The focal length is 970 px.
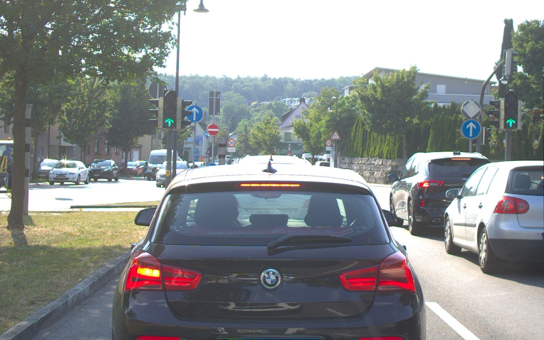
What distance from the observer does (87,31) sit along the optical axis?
15996mm

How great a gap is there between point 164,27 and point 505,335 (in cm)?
1235

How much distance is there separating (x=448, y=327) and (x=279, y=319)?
4183mm

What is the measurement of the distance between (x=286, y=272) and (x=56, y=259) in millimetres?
8499

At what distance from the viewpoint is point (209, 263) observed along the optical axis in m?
4.97

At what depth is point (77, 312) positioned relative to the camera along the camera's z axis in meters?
9.24

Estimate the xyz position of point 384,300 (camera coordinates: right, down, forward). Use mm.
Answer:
(581, 673, 4923)

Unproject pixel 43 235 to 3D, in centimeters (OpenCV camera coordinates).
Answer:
(-393, 118, 1681)

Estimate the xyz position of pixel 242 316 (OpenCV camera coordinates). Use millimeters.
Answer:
(-140, 749, 4886)

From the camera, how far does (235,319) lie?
4.90 m

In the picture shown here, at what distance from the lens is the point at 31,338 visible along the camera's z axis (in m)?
7.54

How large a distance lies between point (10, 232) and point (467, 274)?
330 inches

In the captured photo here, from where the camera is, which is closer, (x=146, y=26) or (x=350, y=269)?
(x=350, y=269)

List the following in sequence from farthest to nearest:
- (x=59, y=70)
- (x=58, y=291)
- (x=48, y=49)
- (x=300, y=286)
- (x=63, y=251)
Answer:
(x=48, y=49) > (x=59, y=70) > (x=63, y=251) > (x=58, y=291) > (x=300, y=286)

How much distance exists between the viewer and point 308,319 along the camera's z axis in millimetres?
4856

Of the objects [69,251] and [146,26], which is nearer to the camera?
[69,251]

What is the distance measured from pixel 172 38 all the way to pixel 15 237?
4306mm

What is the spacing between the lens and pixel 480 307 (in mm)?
9812

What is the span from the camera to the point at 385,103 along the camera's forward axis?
6121 cm

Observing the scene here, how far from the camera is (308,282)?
15.8 feet

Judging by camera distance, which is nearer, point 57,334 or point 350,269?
point 350,269

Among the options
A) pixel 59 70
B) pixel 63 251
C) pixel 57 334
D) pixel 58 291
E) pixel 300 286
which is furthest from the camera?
pixel 59 70

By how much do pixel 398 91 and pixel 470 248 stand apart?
1884 inches
